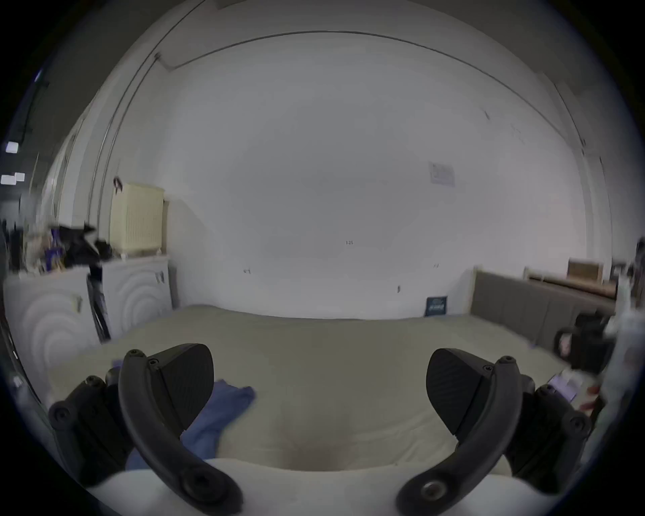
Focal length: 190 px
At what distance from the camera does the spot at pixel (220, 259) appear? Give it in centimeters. Depth: 117.1 centimetres.
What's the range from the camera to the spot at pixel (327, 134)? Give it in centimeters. 109.1 centimetres.
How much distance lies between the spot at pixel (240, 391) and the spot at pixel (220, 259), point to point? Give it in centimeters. About 93.8 centimetres, straight-line.
